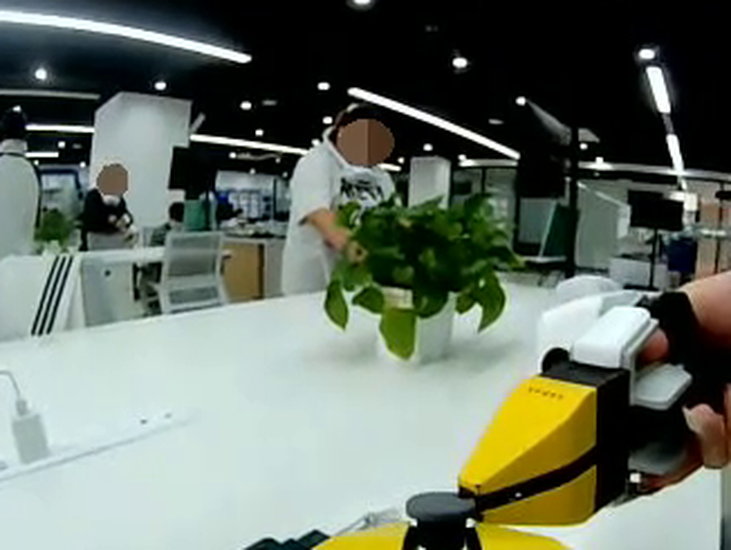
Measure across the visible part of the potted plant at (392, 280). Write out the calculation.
True size: about 27.8 cm
Edge pixels: (331, 284), (497, 275)
Apparent size = sqrt((497 - 331)^2 + (284 - 275)^2) = 166 px
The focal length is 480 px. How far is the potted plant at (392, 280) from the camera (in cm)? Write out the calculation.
Distance = focal length * true size / apparent size = 480 * 27.8 / 166 = 80.4 cm
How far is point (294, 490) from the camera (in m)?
0.400
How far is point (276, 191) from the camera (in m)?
5.417
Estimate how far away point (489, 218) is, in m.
0.791
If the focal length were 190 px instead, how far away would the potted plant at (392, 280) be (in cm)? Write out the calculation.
Distance = focal length * true size / apparent size = 190 * 27.8 / 166 = 31.8 cm
